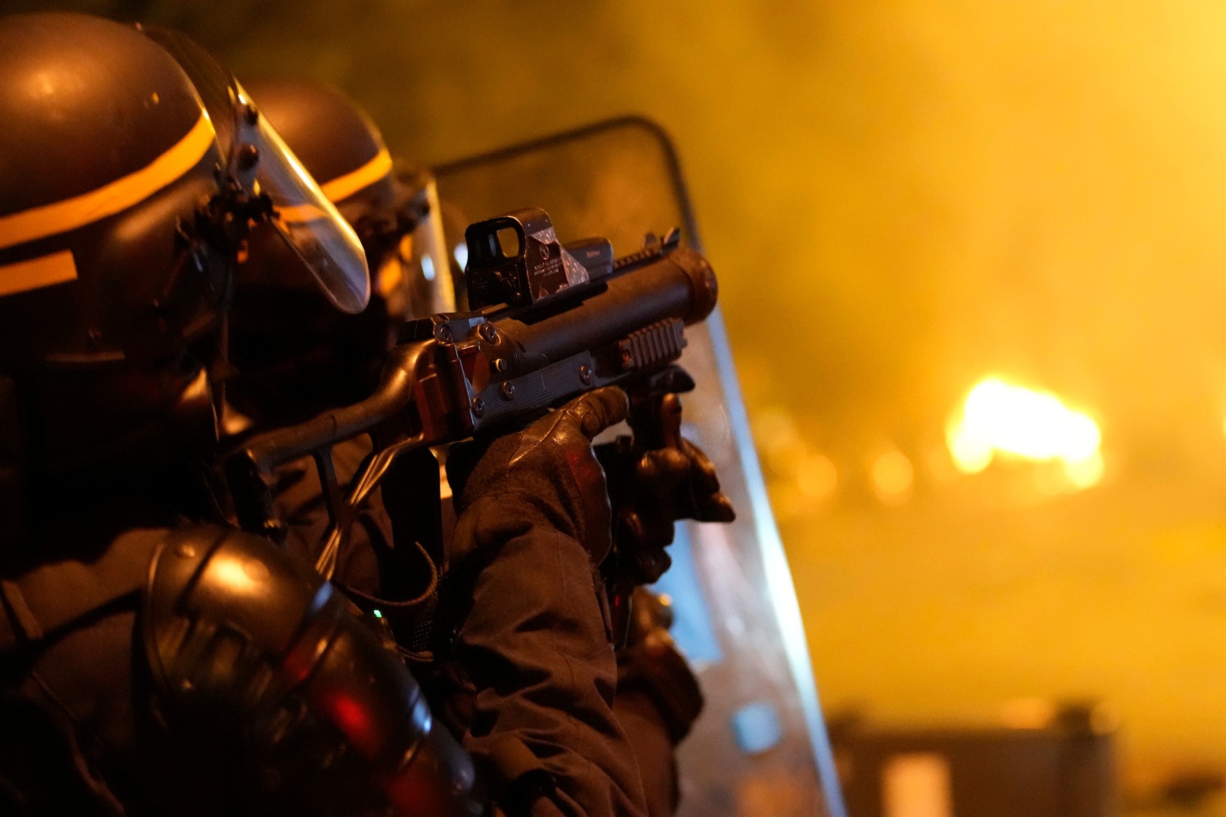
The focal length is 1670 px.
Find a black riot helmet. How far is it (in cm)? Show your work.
Location: (280, 290)
Opposite edges: (302, 418), (363, 112)
Size in the image = sqrt((363 - 302)^2 + (418 - 112)^2) = 312 px
Physical size: about 26.5 cm
Depth = focal length * physical size / size in the image = 1670 * 26.5 / 312 = 141.8 cm
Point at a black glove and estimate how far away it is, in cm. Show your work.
Location: (659, 493)
Opposite edges: (640, 583), (677, 397)
Size in the image = sqrt((677 - 640)^2 + (583 - 397)^2) = 190 px
Physical size: about 13.7 cm
Depth = focal length * physical size / size in the image = 1670 * 13.7 / 190 = 120.4 cm
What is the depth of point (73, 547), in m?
0.971
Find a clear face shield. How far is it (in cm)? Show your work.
Location: (276, 177)
Opposite edges: (166, 30), (364, 306)
Size in the image = sqrt((364 - 166)^2 + (306 - 30)^2) = 340 px
Physical size: about 23.7 cm
Depth = focal length * physical size / size in the image = 1670 * 23.7 / 340 = 116.4 cm
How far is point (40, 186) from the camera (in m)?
0.980
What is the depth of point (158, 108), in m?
1.040
